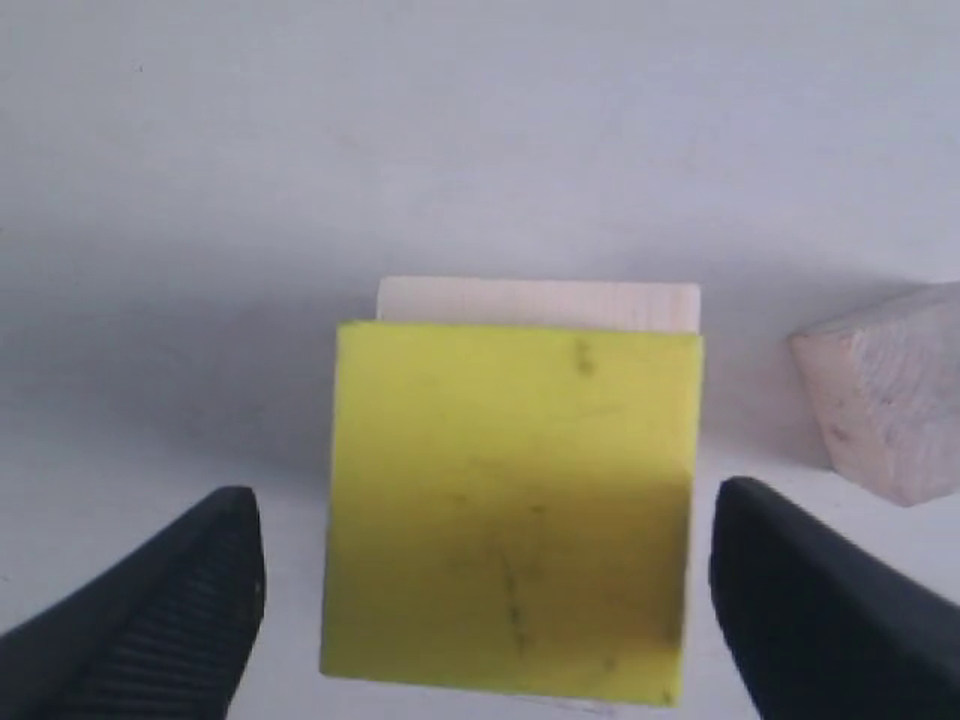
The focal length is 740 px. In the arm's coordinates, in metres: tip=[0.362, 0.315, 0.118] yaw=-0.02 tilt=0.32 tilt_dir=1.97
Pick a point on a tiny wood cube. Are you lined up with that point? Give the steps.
Tiny wood cube: pixel (878, 366)
Going straight down, the gripper lands at: (487, 536)
Offset right in the picture: about 0.095 m
Offset up in the picture: about 0.022 m
Picture right, in the arm's axes = (cos(yaw), sin(yaw)) = (cos(-0.02), sin(-0.02)) = (1.000, -0.020)
Picture up, in the arm's axes = (-sin(yaw), cos(yaw)) = (0.020, 1.000)
Move = offset right * picture right + offset up * picture up = 0.095 * (1.000, -0.020) + 0.022 * (0.020, 1.000) = (0.095, 0.020) m
Goal = tip + move = (0.362, 0.315) + (0.095, 0.020) = (0.457, 0.335) m
Distance to move = sqrt(0.095^2 + 0.020^2) = 0.097 m
Lined up (within 0.02 m)? 0.097 >= 0.02, so no
